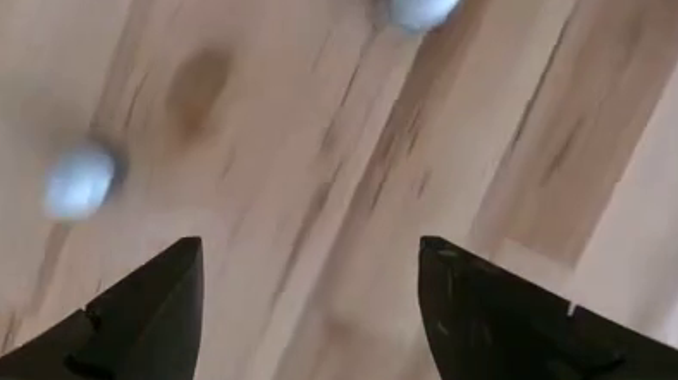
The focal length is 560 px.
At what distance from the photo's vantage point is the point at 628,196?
0.221m

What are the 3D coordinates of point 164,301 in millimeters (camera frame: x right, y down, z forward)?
(-24, 15, 75)

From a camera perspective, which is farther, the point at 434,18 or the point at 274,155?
the point at 274,155

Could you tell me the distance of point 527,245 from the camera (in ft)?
0.714

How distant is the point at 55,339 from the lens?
6.3 centimetres

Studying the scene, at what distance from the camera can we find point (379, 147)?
201mm

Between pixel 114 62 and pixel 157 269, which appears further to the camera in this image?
pixel 114 62

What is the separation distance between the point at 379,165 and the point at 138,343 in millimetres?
145

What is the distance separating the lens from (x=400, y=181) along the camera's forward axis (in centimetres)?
20.5

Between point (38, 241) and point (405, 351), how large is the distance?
14.0cm

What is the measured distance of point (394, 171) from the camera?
0.668ft

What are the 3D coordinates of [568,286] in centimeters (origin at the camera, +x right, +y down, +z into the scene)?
(8.4, 3.6, 22.4)

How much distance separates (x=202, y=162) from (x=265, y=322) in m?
0.063

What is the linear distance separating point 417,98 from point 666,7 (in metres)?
0.094

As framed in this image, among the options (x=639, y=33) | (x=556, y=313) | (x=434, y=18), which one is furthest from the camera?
(x=639, y=33)

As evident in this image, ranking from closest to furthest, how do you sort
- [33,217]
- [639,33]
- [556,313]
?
[556,313] < [33,217] < [639,33]

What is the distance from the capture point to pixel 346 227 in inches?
8.04

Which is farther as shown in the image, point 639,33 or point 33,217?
point 639,33

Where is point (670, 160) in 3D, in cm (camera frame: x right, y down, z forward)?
(11.9, -1.1, 22.2)

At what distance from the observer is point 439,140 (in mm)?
205

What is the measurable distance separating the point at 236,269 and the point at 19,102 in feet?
0.312

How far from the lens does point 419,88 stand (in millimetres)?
200

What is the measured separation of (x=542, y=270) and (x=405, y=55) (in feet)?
0.313
